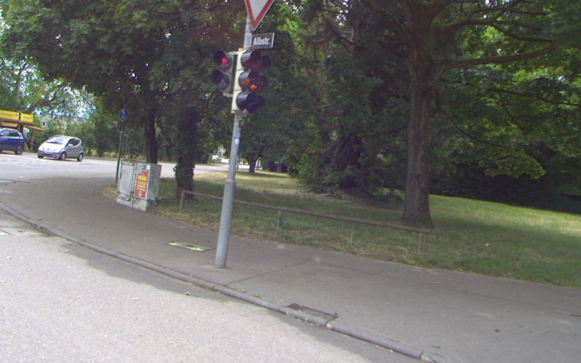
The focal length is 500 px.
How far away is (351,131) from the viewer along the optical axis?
19.4 metres

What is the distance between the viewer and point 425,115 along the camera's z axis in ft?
43.3

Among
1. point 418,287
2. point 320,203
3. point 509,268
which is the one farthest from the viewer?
point 320,203

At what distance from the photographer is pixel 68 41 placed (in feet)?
35.0

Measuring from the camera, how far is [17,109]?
4436cm

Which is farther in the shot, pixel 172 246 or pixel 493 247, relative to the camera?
pixel 493 247

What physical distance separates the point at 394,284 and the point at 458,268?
237cm

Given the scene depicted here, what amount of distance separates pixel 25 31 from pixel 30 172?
1065 cm

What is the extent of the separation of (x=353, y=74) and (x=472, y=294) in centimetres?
554

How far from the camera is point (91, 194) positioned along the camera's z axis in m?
13.6

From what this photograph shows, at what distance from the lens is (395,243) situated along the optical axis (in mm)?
10594

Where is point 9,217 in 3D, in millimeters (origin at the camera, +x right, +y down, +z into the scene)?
(-5509, 682, 9280)

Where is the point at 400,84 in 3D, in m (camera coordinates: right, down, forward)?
(4.45, -3.84, 20.90)

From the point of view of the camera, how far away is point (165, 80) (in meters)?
10.3

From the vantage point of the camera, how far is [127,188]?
482 inches

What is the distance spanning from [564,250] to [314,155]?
15636 millimetres

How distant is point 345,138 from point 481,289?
16.5 meters

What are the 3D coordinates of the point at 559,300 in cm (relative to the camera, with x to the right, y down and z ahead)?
(386, 166, 768)

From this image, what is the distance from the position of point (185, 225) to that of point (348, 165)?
1439 cm

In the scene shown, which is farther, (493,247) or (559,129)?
(559,129)

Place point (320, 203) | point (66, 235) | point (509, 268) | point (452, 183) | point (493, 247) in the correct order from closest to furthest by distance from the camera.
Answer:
1. point (66, 235)
2. point (509, 268)
3. point (493, 247)
4. point (320, 203)
5. point (452, 183)

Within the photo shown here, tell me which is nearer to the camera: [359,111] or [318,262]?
[318,262]

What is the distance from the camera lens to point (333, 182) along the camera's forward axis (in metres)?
24.3
